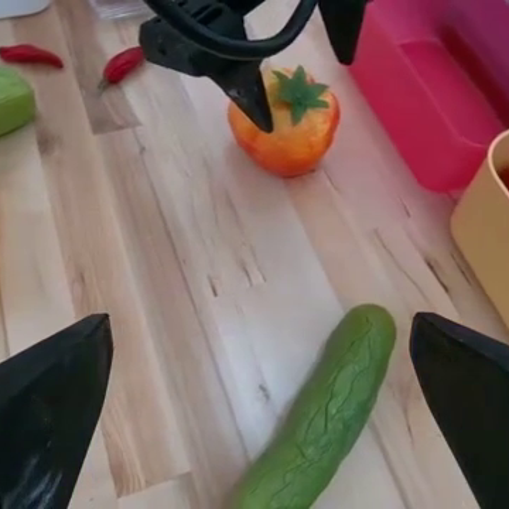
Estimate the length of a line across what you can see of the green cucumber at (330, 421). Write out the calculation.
Actual size ≈ 3.7 cm
Edge pixels: (296, 400), (356, 438)
Size in the image = √((356 - 296)² + (438 - 400)²) = 71 px
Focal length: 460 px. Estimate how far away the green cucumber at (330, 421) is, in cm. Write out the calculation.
Depth = focal length × actual size / size in the image = 460 × 3.7 / 71 = 24.0 cm
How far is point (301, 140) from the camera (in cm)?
32.0
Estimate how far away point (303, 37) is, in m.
0.443
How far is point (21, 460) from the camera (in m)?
0.068
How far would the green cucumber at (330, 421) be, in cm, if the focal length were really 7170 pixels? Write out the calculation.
Depth = focal length × actual size / size in the image = 7170 × 3.7 / 71 = 373.6 cm
